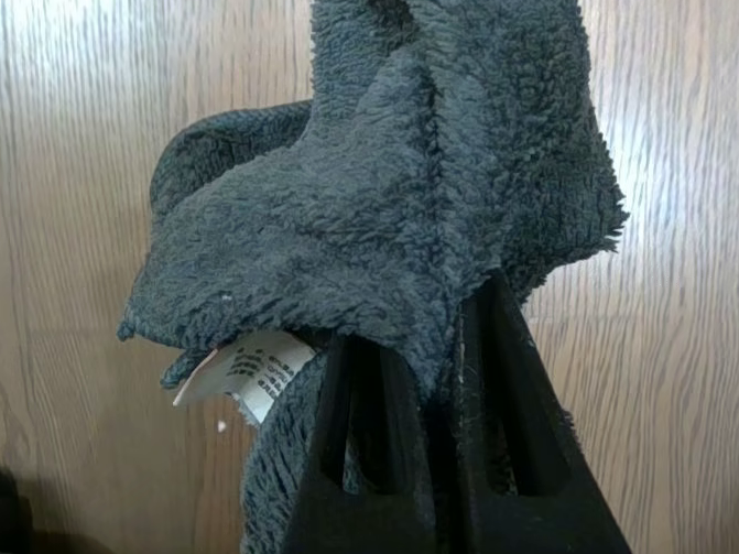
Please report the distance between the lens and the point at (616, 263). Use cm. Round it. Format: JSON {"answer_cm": 58}
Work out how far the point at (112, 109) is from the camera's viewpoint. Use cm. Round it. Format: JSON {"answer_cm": 57}
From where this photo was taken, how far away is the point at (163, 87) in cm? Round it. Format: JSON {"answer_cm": 56}
